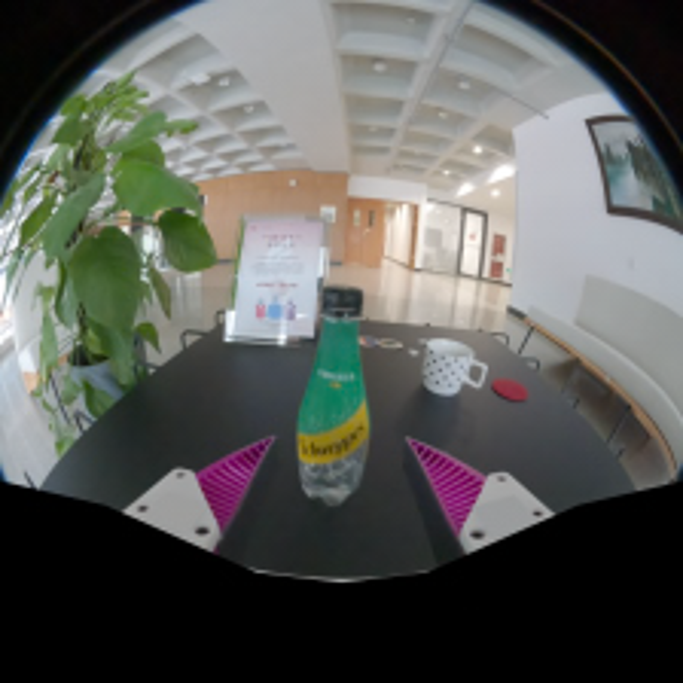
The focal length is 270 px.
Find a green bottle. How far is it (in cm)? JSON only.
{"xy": [333, 428], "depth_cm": 19.6}
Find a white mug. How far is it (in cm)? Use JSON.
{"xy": [446, 367], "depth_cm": 43.2}
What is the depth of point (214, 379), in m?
0.447
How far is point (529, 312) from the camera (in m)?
1.672
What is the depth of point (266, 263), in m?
0.620
